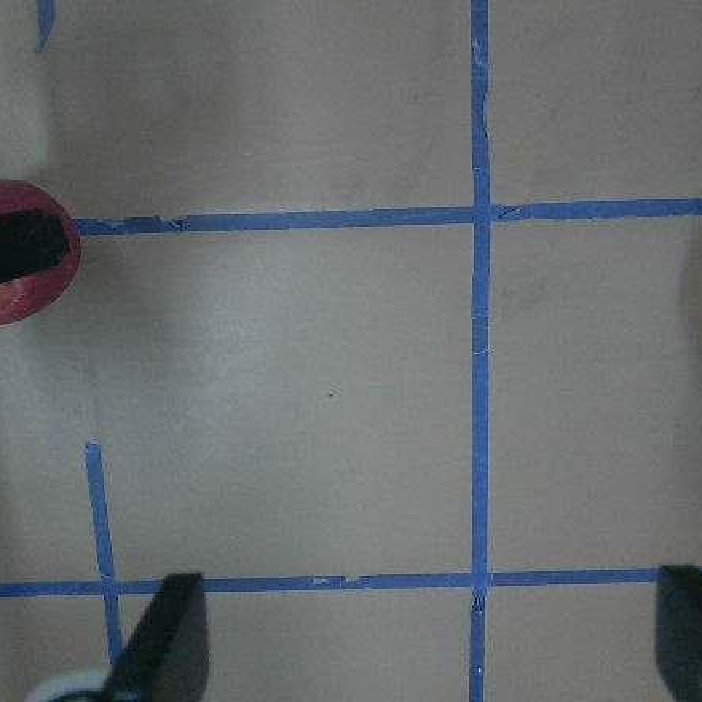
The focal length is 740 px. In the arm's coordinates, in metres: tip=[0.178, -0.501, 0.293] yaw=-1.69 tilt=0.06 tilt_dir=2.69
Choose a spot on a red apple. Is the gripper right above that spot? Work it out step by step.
Red apple: at (2, 303)
Going straight down, the gripper lands at: (403, 339)
Gap right in the image: about -0.199 m
Gap up in the image: about 0.038 m
Image right, in the arm's axes = (cos(yaw), sin(yaw)) = (cos(-1.69), sin(-1.69)) = (-0.119, -0.993)
Image up, in the arm's axes = (-sin(yaw), cos(yaw)) = (0.993, -0.119)
Move = gap right * image right + gap up * image up = -0.199 * (-0.119, -0.993) + 0.038 * (0.993, -0.119) = (0.061, 0.193) m
Goal = tip + move = (0.178, -0.501) + (0.061, 0.193) = (0.239, -0.308) m
Distance to move = sqrt(0.061^2 + 0.193^2) = 0.202 m
Lined up (within 0.02 m)? 0.202 >= 0.02, so no
